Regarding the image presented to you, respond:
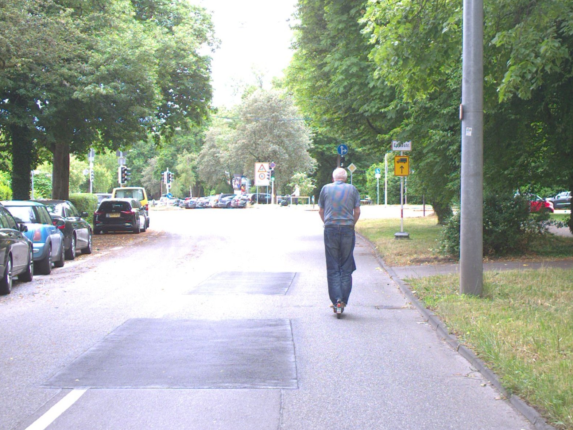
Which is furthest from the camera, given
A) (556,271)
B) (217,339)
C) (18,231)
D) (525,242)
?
(525,242)

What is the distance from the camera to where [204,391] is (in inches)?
387

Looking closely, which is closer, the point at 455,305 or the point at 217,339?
the point at 217,339

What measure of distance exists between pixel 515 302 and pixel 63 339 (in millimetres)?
5720

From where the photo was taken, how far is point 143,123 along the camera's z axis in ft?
143

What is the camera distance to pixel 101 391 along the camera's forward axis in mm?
9850

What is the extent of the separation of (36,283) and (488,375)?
41.2 feet

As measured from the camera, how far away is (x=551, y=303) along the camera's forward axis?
52.8 feet

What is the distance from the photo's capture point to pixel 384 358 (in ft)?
39.2

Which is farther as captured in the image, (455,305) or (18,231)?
(18,231)

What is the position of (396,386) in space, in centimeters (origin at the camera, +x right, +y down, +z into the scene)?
(90, 139, 1024)

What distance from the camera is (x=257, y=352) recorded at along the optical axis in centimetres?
1207

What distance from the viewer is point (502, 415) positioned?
883 cm

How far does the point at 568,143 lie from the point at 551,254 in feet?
8.07

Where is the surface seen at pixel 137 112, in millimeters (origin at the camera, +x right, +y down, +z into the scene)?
(-4895, -3336, 40993)

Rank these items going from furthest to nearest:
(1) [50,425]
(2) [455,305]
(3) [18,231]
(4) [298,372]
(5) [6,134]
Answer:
(5) [6,134]
(3) [18,231]
(2) [455,305]
(4) [298,372]
(1) [50,425]

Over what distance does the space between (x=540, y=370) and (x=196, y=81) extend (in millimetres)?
37697

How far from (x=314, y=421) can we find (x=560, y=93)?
19.6 meters

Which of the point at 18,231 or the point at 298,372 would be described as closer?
the point at 298,372

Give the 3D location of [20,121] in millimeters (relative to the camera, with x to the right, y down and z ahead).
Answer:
(-8054, -2809, 37831)

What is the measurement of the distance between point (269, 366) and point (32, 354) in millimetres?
2502

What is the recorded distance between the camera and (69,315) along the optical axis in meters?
16.1

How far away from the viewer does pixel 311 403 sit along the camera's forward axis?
30.6 ft
